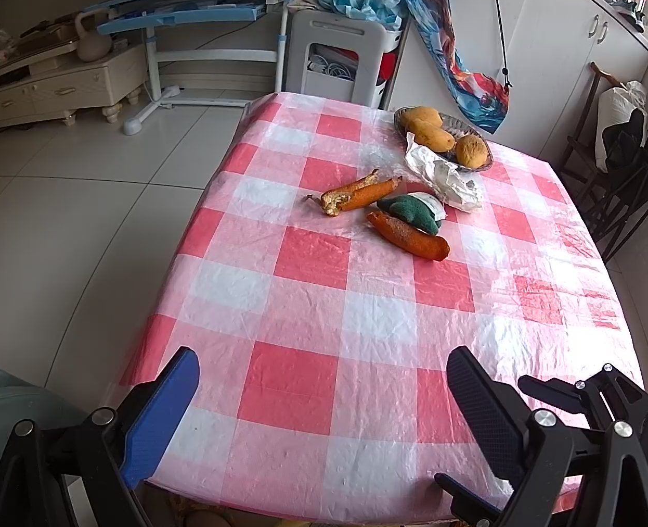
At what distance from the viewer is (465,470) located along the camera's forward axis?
0.165 meters

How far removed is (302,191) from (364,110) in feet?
0.729

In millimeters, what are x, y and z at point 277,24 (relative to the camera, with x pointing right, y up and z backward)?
(-189, 992, -1057)

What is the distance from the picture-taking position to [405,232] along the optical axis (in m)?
0.270

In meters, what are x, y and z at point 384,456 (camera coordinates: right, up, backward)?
(0.037, -0.118, -0.169)

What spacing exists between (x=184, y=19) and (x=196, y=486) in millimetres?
1042

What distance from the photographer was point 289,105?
412 mm

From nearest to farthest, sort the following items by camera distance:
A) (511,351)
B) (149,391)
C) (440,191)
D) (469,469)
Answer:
(149,391) → (469,469) → (511,351) → (440,191)

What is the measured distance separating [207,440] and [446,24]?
1.263m

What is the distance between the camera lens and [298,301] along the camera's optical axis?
23.0 cm

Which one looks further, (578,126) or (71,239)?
(578,126)

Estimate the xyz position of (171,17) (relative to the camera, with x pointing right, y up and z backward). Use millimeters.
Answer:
(-447, 721, -658)

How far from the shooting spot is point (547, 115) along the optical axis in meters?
1.071

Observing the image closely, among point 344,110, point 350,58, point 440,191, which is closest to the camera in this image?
point 440,191

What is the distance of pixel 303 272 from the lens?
0.811 feet

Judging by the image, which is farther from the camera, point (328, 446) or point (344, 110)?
point (344, 110)

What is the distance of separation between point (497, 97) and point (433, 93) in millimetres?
266

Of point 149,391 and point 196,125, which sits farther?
point 196,125

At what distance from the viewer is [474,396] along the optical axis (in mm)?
88

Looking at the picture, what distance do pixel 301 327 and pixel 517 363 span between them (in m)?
0.178

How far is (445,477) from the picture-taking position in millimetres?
151

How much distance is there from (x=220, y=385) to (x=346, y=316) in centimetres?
10.0

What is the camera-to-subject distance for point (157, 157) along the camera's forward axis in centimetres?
99.2
